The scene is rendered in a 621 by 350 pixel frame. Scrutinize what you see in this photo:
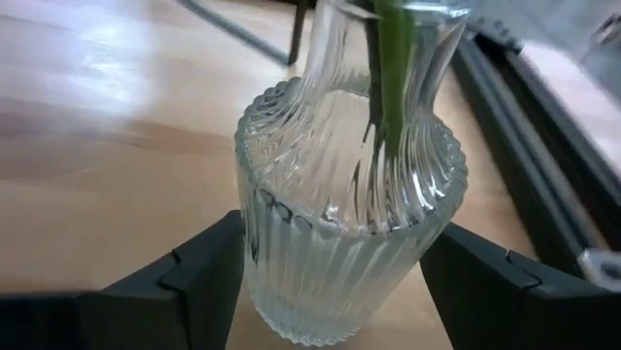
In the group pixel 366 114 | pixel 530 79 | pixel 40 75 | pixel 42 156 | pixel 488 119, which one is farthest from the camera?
pixel 530 79

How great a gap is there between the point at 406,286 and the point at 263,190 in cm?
11.6

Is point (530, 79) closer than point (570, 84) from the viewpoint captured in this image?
Yes

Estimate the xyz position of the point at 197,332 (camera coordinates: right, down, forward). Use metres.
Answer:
(-0.024, 0.034, 0.067)

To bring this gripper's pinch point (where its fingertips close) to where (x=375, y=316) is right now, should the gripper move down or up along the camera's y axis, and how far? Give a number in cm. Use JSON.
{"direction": "down", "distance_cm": 4.6}

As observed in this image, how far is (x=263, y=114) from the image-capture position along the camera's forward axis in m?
0.076

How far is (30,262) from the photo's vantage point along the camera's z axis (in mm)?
129

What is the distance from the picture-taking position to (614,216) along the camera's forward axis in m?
0.198

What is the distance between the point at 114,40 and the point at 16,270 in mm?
185

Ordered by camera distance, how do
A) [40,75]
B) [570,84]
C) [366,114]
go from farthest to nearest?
[570,84] > [40,75] > [366,114]

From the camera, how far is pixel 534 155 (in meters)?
0.214

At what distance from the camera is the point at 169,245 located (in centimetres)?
14.4

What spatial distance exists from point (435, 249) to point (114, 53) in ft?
0.828

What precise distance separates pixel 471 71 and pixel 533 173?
0.124 metres

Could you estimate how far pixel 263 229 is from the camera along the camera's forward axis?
3.07 inches

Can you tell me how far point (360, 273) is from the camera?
0.254 ft

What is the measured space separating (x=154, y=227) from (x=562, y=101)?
38.7 centimetres

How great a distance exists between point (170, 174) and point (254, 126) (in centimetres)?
11.4

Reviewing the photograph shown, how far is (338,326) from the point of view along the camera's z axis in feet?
0.364

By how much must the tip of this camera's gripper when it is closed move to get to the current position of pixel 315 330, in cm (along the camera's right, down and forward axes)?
(-0.8, 3.8, 0.4)

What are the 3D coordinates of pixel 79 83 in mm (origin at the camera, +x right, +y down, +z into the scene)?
(-149, -57, 203)

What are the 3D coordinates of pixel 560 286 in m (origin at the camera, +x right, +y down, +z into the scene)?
(0.046, 0.021, 0.057)

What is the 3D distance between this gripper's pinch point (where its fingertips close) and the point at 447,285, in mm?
39

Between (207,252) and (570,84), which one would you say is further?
(570,84)

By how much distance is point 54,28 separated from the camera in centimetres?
23.7

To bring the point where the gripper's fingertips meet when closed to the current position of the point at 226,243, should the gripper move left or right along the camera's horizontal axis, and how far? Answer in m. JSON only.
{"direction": "left", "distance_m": 0.032}

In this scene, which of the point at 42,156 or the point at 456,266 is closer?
the point at 456,266
